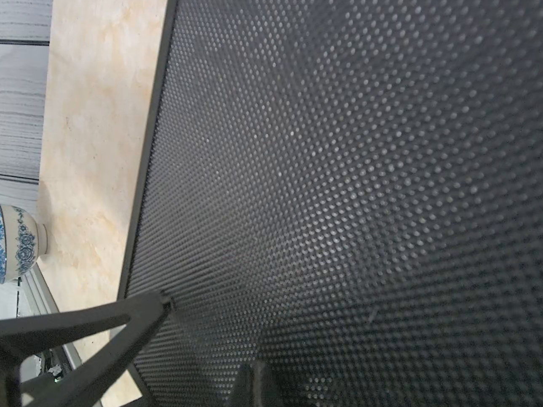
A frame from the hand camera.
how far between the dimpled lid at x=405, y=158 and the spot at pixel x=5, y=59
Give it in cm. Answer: That's roughly 58.9 cm.
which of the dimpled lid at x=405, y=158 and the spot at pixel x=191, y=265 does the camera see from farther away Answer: That would be the spot at pixel x=191, y=265.
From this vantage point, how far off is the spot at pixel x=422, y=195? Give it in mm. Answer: The camera is 63 mm from the spot at pixel x=422, y=195.
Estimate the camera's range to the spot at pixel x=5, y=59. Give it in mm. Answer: Depth: 410 mm.
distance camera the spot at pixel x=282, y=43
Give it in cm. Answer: Maybe 8.6 cm.
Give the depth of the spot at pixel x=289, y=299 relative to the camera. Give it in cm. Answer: About 8.7 cm from the camera.
